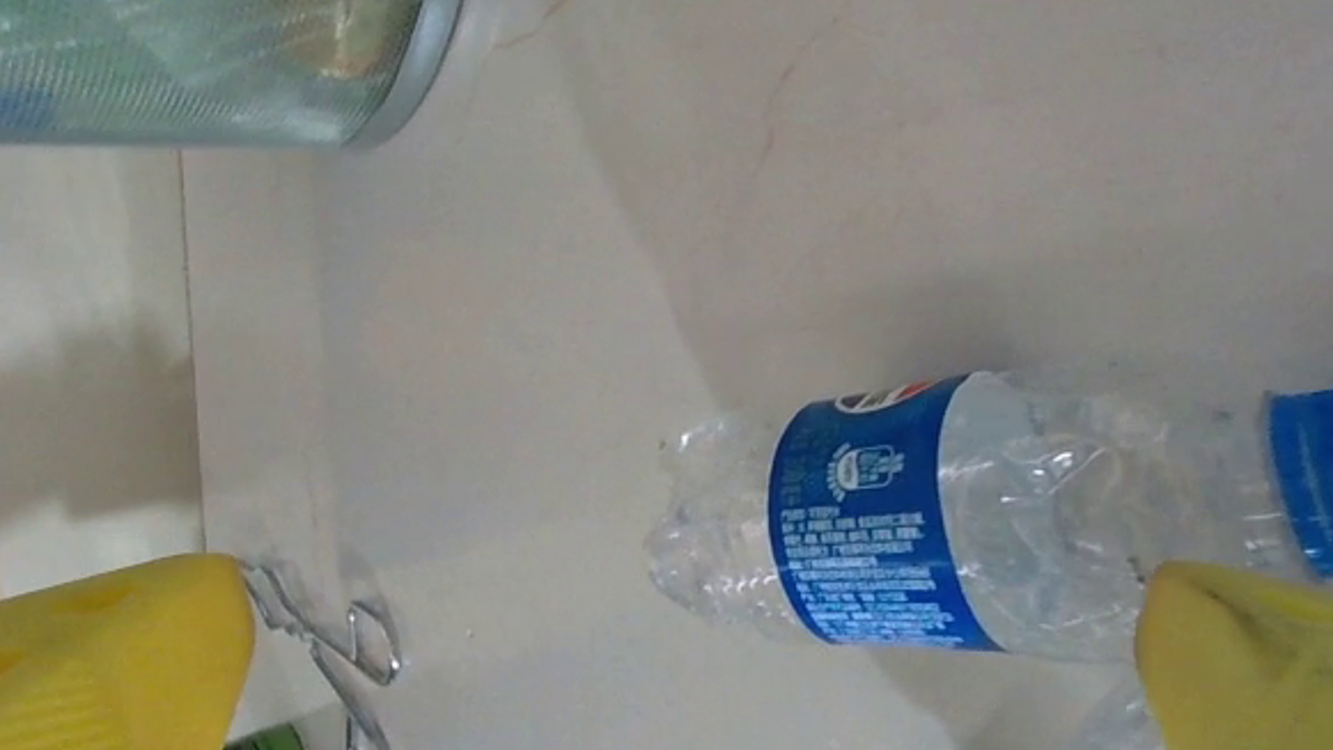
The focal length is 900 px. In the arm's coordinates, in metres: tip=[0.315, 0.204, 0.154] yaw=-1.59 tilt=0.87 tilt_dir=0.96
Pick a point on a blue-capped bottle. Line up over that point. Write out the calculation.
Blue-capped bottle: pixel (989, 510)
Going straight down, the gripper lands at: (1072, 459)
Gap right in the picture ≈ -0.012 m
Gap up in the picture ≈ -0.010 m
Picture right, in the arm's axes = (cos(yaw), sin(yaw)) = (cos(-1.59), sin(-1.59)) = (-0.019, -1.000)
Picture up, in the arm's axes = (-sin(yaw), cos(yaw)) = (1.000, -0.019)
Move = gap right × picture right + gap up × picture up = -0.012 × (-0.019, -1.000) + (-0.010) × (1.000, -0.019) = (-0.010, 0.012) m
New position = tip + move = (0.315, 0.204) + (-0.010, 0.012) = (0.305, 0.216) m
Distance to move = √((-0.010)² + 0.012²) = 0.016 m
Lined up before the move (within 0.02 m)? 0.016 < 0.02, so yes
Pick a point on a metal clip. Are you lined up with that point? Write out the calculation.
Metal clip: pixel (372, 647)
Going straight down, the gripper lands at: (1072, 459)
Gap right in the picture ≈ -0.369 m
Gap up in the picture ≈ -0.164 m
Picture right, in the arm's axes = (cos(yaw), sin(yaw)) = (cos(-1.59), sin(-1.59)) = (-0.019, -1.000)
Picture up, in the arm's axes = (-sin(yaw), cos(yaw)) = (1.000, -0.019)
Move = gap right × picture right + gap up × picture up = -0.369 × (-0.019, -1.000) + (-0.164) × (1.000, -0.019) = (-0.157, 0.372) m
New position = tip + move = (0.315, 0.204) + (-0.157, 0.372) = (0.158, 0.576) m
Distance to move = √((-0.157)² + 0.372²) = 0.404 m
Lined up (within 0.02 m)? 0.404 ≥ 0.02, so no
